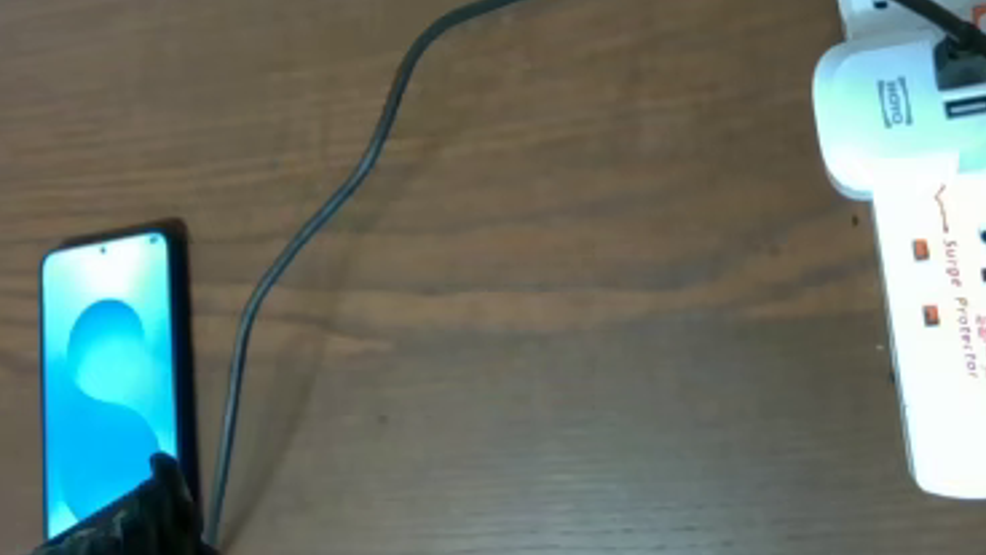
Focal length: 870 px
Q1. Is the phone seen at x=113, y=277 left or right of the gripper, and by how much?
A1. left by 22.6 cm

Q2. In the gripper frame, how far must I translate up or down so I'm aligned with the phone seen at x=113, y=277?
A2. down by 12.0 cm

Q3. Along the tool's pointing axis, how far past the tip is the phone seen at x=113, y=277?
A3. 26.9 cm

